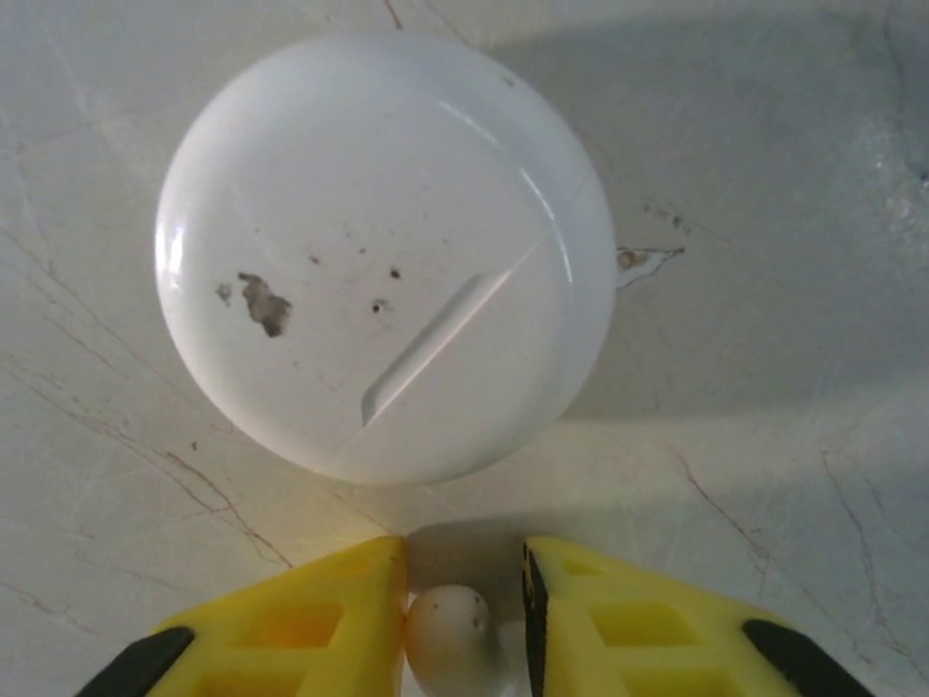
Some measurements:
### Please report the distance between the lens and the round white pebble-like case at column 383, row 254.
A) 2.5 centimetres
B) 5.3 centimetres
B

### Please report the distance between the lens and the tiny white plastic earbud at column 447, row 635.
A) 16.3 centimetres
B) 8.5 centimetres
B

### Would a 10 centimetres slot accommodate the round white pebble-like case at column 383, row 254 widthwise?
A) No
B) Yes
B

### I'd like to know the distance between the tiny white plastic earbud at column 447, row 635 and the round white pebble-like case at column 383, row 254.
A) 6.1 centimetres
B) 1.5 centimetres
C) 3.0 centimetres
A

